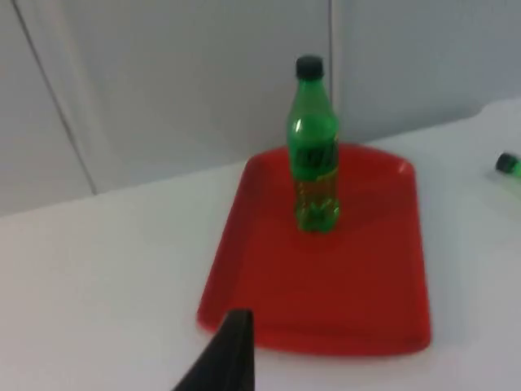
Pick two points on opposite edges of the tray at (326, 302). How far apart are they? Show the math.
Physical size ≈ 25.4 cm
Edge pixels: (217, 249), (422, 249)
Apparent size = 422 - 217 = 205 px
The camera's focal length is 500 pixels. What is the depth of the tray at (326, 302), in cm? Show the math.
Depth = focal length × physical size / apparent size = 500 × 25.4 / 205 = 62.0 cm
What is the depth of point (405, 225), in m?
0.658
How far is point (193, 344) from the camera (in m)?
0.549
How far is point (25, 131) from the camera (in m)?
0.675
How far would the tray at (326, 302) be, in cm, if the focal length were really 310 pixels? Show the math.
Depth = focal length × physical size / apparent size = 310 × 25.4 / 205 = 38.4 cm
